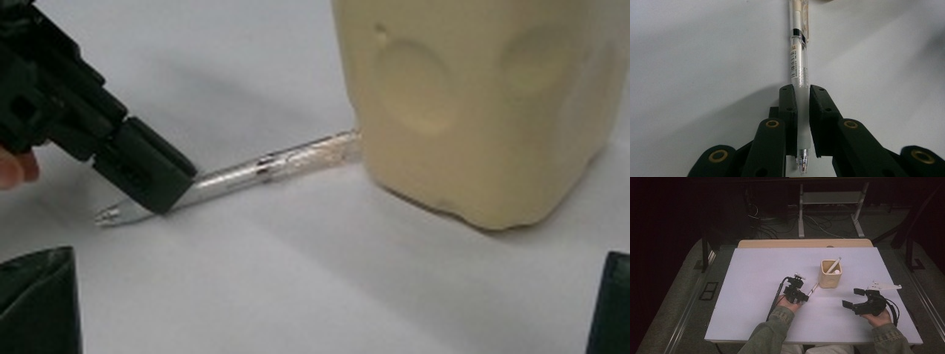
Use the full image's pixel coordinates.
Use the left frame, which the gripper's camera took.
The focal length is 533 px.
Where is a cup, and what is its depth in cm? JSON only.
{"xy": [482, 67], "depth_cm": 14.7}
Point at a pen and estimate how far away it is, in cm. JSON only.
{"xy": [274, 164], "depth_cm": 25.0}
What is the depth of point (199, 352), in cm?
19.5
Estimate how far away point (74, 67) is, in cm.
24.0
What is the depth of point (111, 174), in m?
0.23
